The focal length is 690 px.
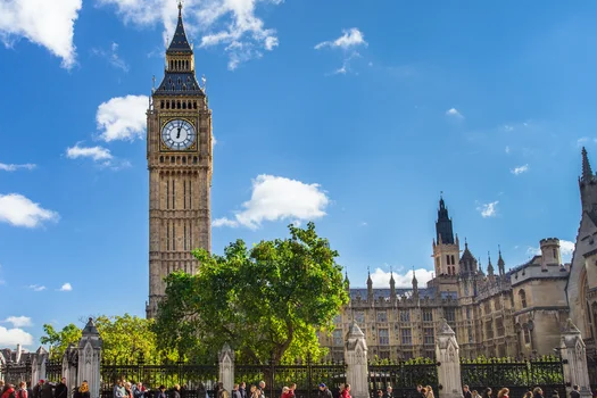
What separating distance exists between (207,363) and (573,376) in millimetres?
16849

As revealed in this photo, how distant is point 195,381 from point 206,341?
24.7 feet

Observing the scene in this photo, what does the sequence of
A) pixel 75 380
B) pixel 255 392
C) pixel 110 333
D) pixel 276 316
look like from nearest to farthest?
pixel 255 392 → pixel 75 380 → pixel 276 316 → pixel 110 333

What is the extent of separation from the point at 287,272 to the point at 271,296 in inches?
55.3

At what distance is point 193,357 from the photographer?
36.1m

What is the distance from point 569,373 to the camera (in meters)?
27.1

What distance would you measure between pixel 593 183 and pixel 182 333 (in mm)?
33139

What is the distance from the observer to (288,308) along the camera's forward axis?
32898 millimetres

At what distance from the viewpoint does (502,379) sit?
27.9m

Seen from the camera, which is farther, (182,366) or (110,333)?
(110,333)

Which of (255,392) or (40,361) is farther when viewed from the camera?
(40,361)

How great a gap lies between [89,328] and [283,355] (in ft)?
44.8

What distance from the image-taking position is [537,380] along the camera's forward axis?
2779 centimetres

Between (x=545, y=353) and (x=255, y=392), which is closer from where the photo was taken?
(x=255, y=392)

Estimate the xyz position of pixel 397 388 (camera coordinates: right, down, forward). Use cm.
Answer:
(390, 747, 2715)

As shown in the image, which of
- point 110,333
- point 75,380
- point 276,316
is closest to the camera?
point 75,380

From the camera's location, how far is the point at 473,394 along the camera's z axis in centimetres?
2305

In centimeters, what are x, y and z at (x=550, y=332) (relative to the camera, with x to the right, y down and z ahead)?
(2069, 1096, 5643)

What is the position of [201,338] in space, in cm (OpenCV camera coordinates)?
(-513, 739, 3656)

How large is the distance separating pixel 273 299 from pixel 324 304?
2484mm

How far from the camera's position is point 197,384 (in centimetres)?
2807

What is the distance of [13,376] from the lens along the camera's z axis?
2947 cm

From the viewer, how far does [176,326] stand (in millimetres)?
39629
